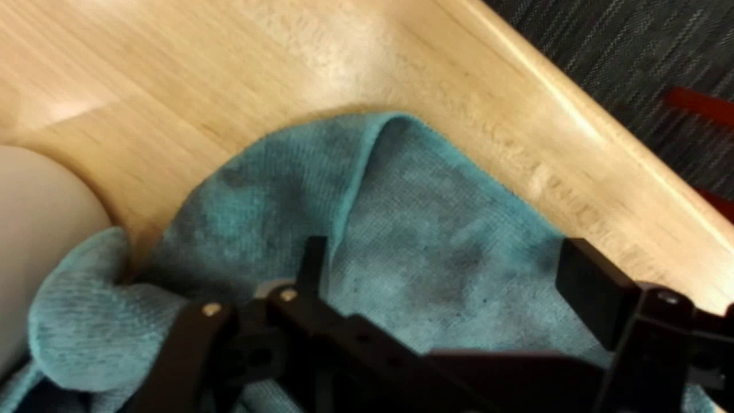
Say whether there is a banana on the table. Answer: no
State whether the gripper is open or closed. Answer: open
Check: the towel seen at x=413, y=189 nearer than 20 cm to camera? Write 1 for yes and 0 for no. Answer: 1
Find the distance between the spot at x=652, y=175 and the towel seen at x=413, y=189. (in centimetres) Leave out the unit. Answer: 8.5
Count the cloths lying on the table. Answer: one
